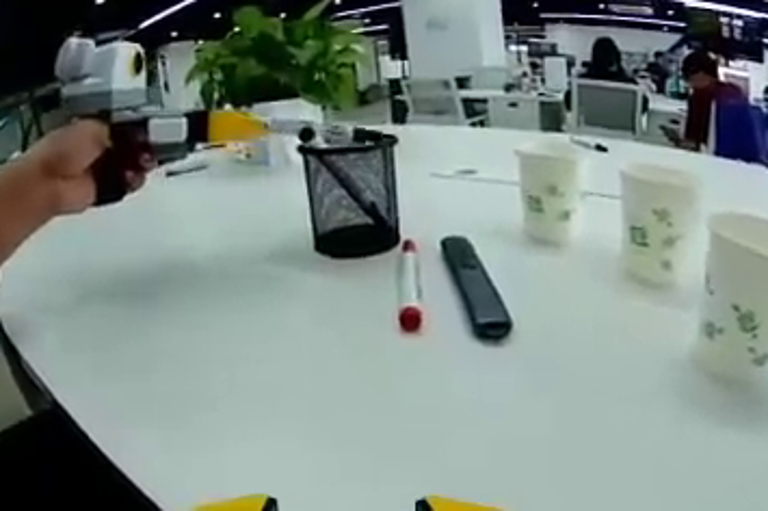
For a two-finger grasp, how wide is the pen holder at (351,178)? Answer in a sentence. Side to side, the width of the pen holder at (351,178) is about 75 millimetres.
